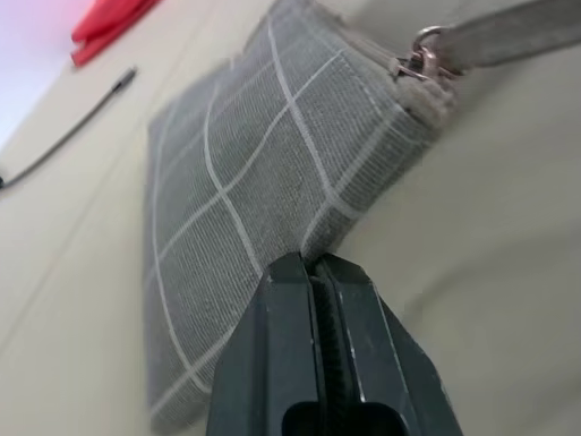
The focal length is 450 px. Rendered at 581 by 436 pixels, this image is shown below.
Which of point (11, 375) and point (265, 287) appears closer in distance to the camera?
point (265, 287)

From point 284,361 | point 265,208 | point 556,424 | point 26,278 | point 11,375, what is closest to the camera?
point 284,361

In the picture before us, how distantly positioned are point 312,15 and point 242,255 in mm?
69

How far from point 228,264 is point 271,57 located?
0.062 metres

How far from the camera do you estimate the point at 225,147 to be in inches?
5.28

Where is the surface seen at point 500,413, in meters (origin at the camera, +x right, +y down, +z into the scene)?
(0.043, 0.040, 0.090)

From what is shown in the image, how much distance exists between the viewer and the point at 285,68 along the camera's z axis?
0.397 feet

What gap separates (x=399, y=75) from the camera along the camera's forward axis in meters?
0.080

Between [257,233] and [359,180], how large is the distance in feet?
0.111

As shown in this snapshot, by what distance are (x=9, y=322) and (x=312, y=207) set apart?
25.4cm

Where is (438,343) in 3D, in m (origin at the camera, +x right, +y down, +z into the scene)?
(0.035, 0.030, 0.105)

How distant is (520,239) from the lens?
0.111 metres

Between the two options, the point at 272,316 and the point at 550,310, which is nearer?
the point at 272,316

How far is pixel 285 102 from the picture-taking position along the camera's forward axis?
0.114 metres

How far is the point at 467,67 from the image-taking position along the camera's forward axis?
7.9 centimetres

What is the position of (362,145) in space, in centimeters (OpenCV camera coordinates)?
(1.3, -1.3, 8.2)

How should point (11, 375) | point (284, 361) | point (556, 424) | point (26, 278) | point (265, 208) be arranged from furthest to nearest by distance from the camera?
point (26, 278), point (11, 375), point (265, 208), point (556, 424), point (284, 361)

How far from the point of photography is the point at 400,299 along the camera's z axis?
11.5 centimetres

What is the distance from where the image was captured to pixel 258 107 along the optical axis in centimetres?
12.5

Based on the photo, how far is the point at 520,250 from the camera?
10.9 centimetres

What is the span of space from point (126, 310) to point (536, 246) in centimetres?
15.9

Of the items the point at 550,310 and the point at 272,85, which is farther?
the point at 272,85

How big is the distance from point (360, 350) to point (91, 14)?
67.8 cm
